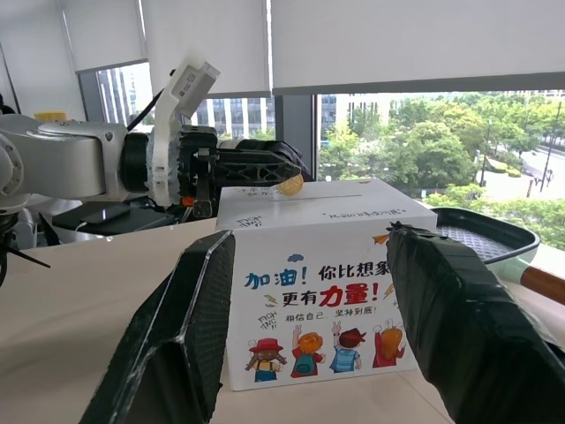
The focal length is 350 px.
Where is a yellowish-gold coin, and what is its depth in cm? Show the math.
Location: (291, 185)
Edges: (280, 193), (302, 181)
Size in pixels = √((302 − 280)² + (193 − 181)²) = 25 px
Physical size ≈ 2.3 cm
Distance = focal length × physical size / size in pixels = 350 × 2.3 / 25 = 32.2 cm
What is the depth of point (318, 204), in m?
0.29
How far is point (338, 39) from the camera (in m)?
0.91
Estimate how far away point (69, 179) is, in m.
0.26
